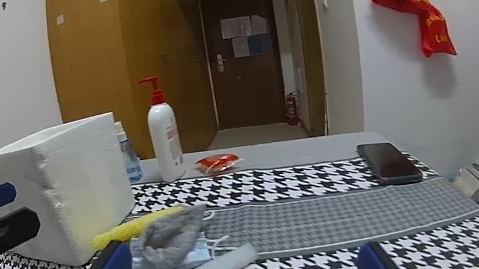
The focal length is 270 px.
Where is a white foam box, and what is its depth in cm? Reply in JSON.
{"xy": [66, 190], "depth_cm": 26.9}
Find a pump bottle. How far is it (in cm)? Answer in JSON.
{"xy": [164, 139], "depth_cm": 47.9}
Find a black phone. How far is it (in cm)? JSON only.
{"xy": [389, 163], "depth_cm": 40.9}
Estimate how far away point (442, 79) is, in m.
1.201
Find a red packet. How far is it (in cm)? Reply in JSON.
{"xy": [218, 162], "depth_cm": 50.4}
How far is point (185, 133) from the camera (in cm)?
245.6
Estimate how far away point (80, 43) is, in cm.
134.7
